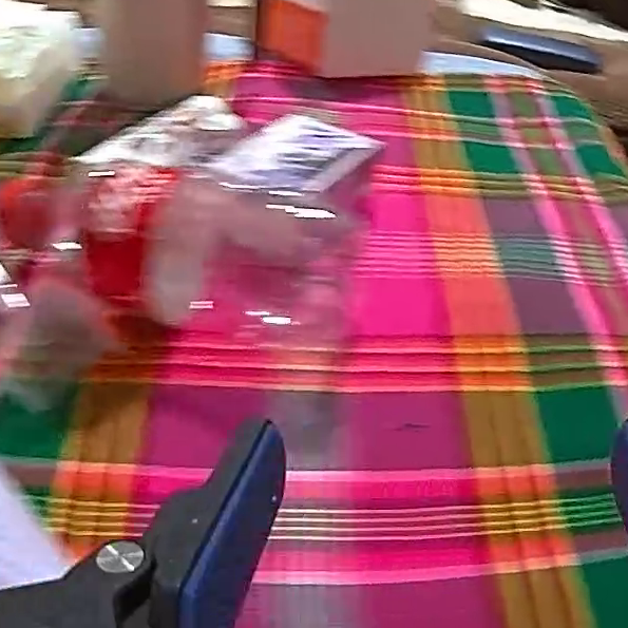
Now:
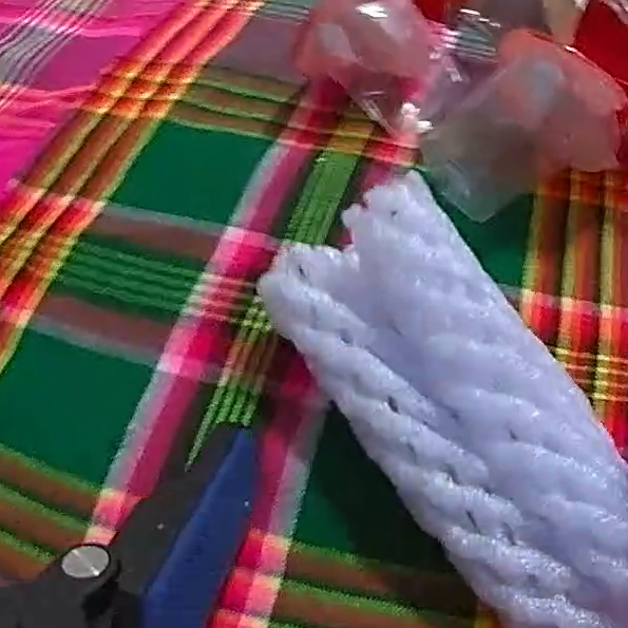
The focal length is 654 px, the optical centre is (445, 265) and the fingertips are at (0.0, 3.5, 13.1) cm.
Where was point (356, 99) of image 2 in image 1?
out of view
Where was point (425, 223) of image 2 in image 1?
out of view
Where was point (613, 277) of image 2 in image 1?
[136, 440]
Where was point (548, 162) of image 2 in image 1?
[74, 362]
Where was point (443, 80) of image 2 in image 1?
[12, 310]
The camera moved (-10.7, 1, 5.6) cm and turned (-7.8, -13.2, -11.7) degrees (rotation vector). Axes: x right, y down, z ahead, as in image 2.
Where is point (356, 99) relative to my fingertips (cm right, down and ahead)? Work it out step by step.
Match in image 1: out of view, so can't triangulate
Depth ≈ 18.3 cm
Right of the camera ≈ -2.6 cm
Down from the camera ≈ -4.8 cm
From the fingertips = (right, down, depth) − fingertips = (-2.6, -4.8, 18.3) − (0.0, 3.5, 13.1) = (-2.6, -8.3, 5.2) cm
Is that point where the fingertips would close? no
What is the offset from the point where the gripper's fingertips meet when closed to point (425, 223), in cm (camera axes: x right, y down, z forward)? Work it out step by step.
Match in image 1: out of view, so can't triangulate
Depth ≈ 12.0 cm
Right of the camera = (x − centre x) × depth / focal length = (425 − 445) × 12.0 / 654 = -0.4 cm
Down from the camera = (y − centre y) × depth / focal length = (223 − 265) × 12.0 / 654 = -0.8 cm
From the fingertips = (right, down, depth) − fingertips = (-0.4, -0.8, 12.0) − (0.0, 3.5, 13.1) = (-0.4, -4.3, -1.1) cm
Is that point where the fingertips would close? no
